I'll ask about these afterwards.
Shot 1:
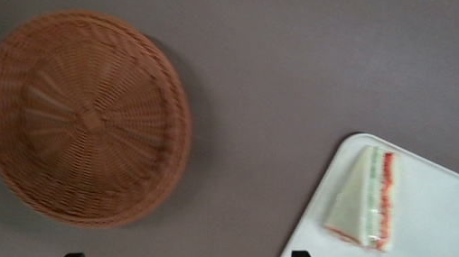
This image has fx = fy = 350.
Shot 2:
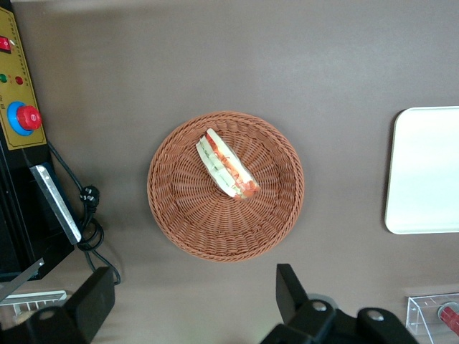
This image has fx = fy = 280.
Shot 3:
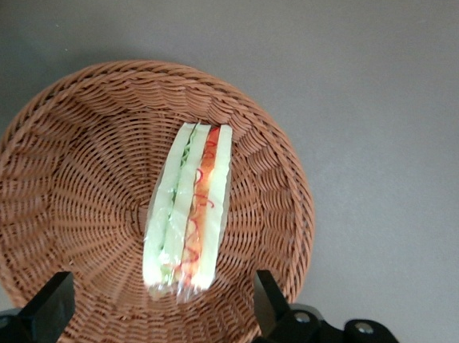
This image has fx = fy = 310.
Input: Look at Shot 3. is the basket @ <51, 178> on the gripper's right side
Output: No
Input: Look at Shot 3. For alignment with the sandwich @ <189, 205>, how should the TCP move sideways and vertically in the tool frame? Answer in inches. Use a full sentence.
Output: The horizontal and vertical correction to target the sandwich @ <189, 205> is 0.0 inches to the right and 0.7 inches up.
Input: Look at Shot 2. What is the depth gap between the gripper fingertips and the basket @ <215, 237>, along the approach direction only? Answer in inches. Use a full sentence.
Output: The axial distance from the jaws to the basket @ <215, 237> is 16.0 inches.
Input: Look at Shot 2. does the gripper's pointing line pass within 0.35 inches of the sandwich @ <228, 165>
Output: No
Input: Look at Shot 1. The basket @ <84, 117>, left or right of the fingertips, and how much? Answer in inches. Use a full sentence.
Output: Lining my fingers up with the basket @ <84, 117> takes a sideways move of 7.8 inches to the left.
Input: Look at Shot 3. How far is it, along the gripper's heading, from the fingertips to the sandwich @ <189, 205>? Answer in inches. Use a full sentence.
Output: Measured along the approach axis, the fingertips are short of the sandwich @ <189, 205> by 2.7 inches.
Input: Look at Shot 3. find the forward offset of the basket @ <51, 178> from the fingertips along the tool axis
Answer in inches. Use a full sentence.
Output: The axial distance from the jaws to the basket @ <51, 178> is 6.0 inches.
